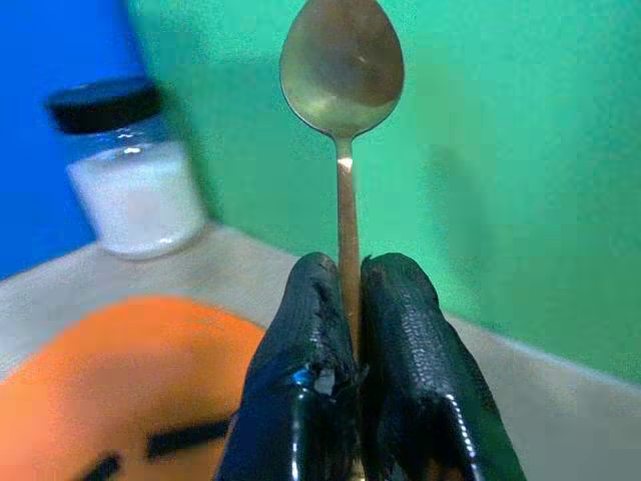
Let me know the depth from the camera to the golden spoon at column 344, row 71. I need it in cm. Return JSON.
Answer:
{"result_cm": 12.6}
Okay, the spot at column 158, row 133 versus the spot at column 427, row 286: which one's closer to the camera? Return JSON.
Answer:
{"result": "spot at column 427, row 286"}
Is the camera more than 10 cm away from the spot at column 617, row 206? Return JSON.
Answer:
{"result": true}
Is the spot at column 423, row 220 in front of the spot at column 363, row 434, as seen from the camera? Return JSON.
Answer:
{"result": false}
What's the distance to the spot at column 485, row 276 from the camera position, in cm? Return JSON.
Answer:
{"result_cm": 26.2}
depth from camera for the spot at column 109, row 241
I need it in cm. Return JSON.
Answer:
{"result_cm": 40.5}
